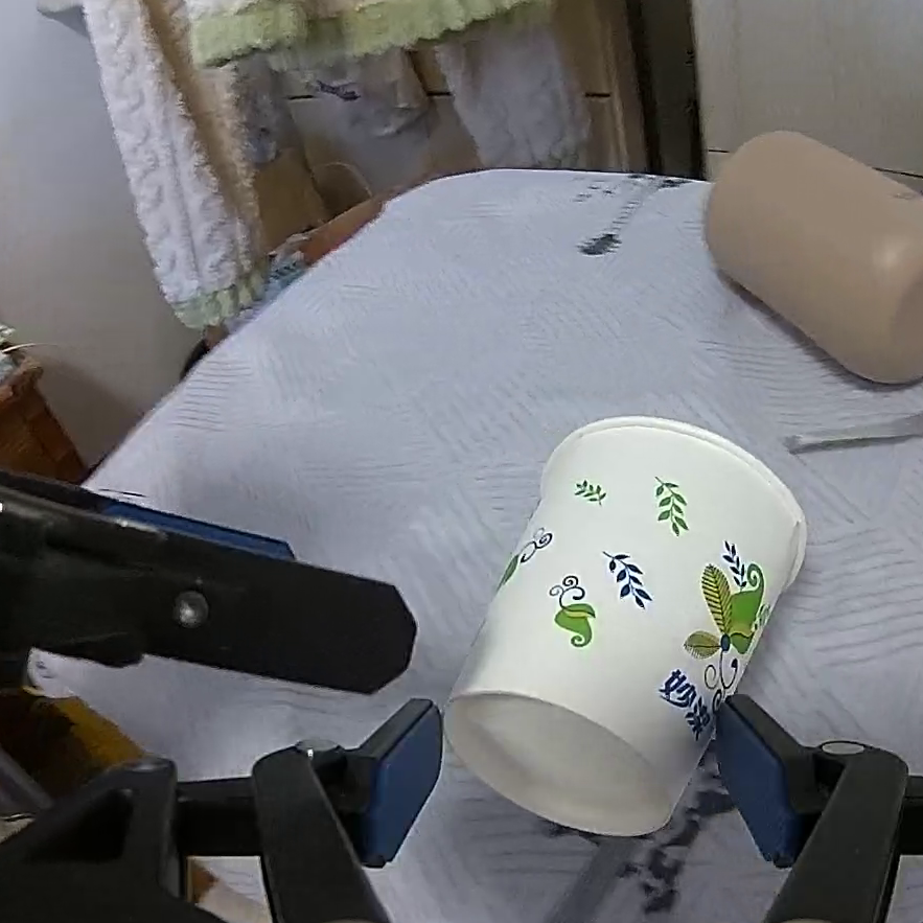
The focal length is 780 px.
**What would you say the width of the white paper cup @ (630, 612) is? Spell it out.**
Five centimetres

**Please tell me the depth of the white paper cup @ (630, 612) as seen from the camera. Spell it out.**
Fourteen centimetres

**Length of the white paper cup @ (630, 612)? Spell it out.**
Nine centimetres

